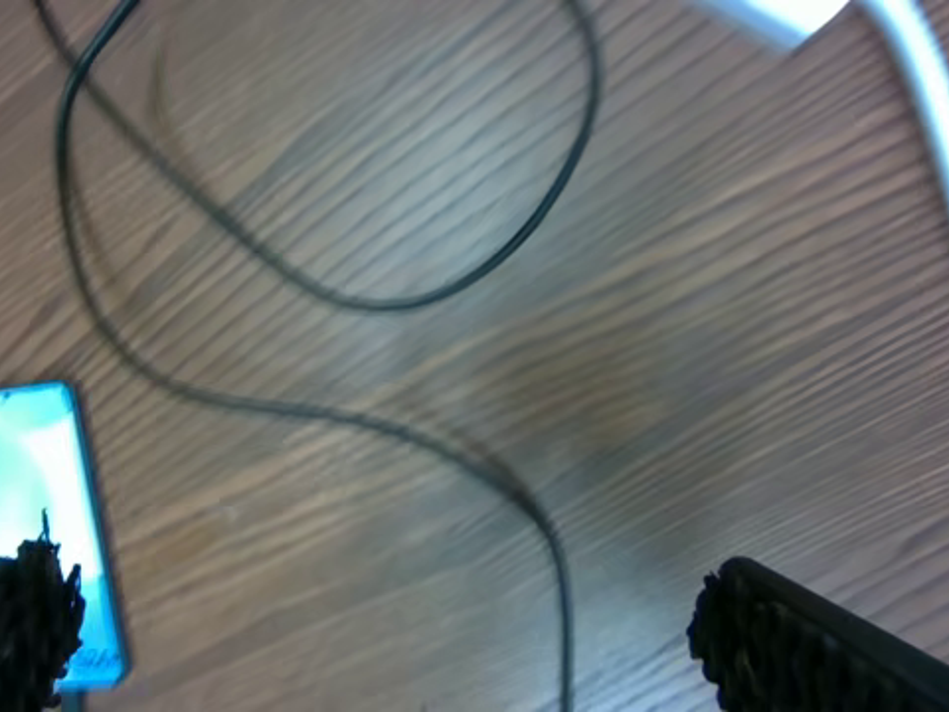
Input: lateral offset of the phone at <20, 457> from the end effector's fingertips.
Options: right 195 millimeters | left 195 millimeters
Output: left 195 millimeters
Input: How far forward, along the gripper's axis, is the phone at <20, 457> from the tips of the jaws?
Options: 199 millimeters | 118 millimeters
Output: 199 millimeters
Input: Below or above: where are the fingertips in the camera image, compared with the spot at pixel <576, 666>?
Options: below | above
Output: above
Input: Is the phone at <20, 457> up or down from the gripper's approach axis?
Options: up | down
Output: down
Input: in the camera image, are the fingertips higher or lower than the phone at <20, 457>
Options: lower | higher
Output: lower
